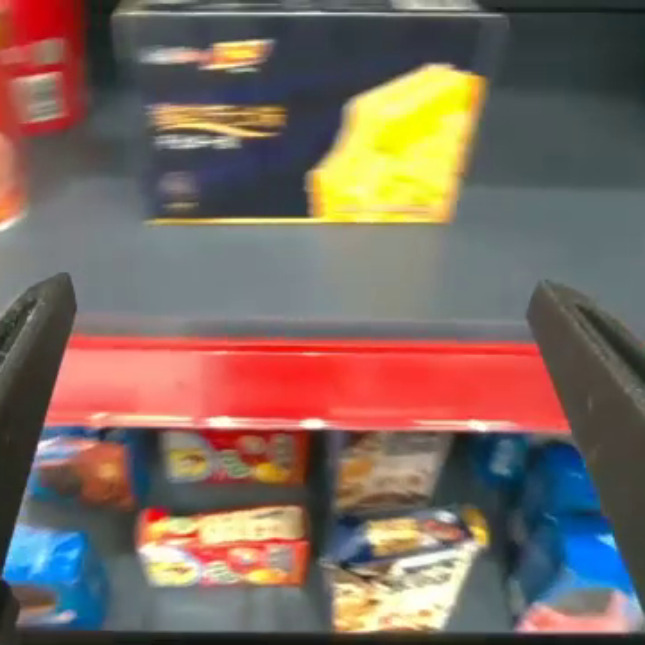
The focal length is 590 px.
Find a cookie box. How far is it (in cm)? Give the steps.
Position in the image: (233, 547)
Endpoints: (138, 547), (307, 545)
Apparent span = sqrt((307 - 138)**2 + (547 - 545)**2) = 169 px
Physical span ~ 15.2 cm
Depth = focal length * physical span / apparent span = 590 * 15.2 / 169 = 53.1 cm
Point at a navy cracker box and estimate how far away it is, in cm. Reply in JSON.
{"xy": [310, 97], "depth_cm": 26.3}
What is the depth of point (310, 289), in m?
0.27
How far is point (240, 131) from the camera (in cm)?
27.4
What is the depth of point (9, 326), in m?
0.11
